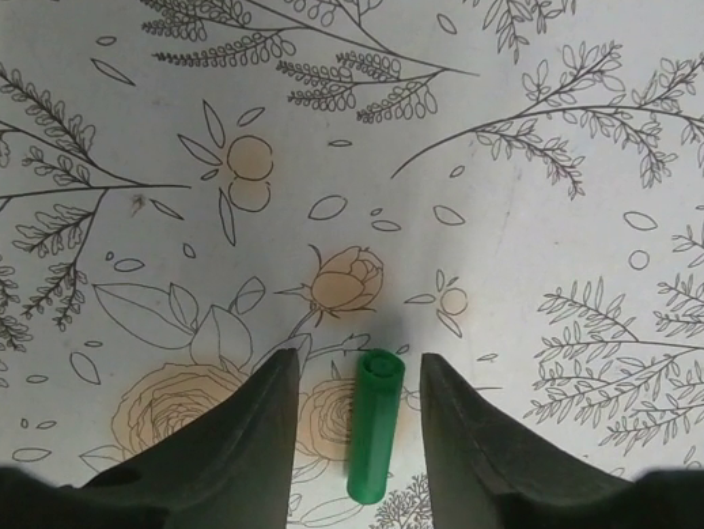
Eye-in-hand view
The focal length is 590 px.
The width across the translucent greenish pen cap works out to 1 cm.
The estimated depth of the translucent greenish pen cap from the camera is 15 cm.
